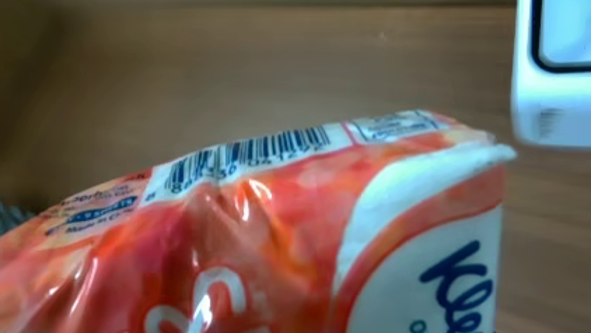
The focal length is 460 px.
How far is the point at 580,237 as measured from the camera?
29.9cm

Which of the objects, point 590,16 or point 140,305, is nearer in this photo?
point 140,305

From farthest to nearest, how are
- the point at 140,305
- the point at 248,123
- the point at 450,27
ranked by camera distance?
the point at 248,123 → the point at 450,27 → the point at 140,305

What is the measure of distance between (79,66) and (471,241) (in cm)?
73.4

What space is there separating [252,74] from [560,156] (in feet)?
0.97

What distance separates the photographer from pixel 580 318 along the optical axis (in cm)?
28.5

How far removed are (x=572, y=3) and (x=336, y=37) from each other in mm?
218

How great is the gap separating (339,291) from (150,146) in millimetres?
502

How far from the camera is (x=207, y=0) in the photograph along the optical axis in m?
0.56

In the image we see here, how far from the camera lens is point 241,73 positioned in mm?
497

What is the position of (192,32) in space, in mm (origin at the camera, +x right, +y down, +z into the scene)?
(-132, -171, 566)

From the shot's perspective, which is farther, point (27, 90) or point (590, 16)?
point (27, 90)

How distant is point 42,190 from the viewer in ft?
2.00

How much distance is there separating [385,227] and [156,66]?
573mm

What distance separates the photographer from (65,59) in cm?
70.7

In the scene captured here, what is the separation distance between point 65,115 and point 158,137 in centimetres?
21.9

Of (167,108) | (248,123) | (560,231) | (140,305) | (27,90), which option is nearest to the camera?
(140,305)

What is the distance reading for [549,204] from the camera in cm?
31.2

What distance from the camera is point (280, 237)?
63 mm

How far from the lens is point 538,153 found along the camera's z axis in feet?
1.07

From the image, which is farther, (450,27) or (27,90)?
(27,90)

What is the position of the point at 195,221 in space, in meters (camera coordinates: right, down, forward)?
(-0.014, 0.008, 0.064)

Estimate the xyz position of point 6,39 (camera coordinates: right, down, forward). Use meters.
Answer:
(-0.497, -0.217, 0.736)
